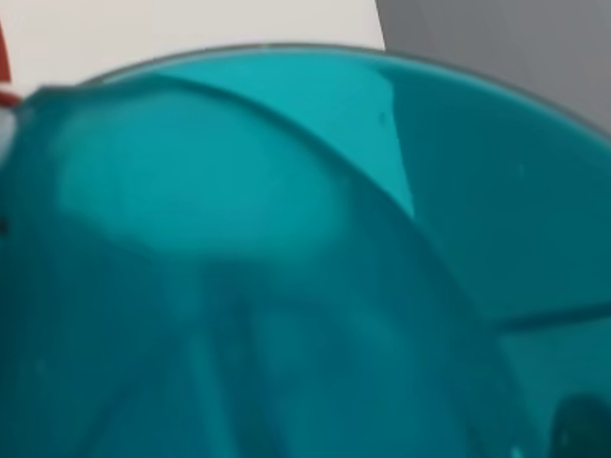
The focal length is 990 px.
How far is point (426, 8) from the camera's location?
1.557 feet

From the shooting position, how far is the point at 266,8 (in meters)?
0.277

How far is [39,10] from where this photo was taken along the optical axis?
232 millimetres

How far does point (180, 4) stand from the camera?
0.261 meters

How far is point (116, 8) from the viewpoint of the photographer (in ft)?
0.813

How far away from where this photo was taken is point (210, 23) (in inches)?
10.44

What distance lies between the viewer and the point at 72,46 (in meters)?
0.239

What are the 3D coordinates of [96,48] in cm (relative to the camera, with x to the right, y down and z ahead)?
(-5.2, -4.5, 24.3)

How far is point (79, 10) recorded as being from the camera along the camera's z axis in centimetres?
24.0

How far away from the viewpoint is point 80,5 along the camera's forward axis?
24.1 centimetres
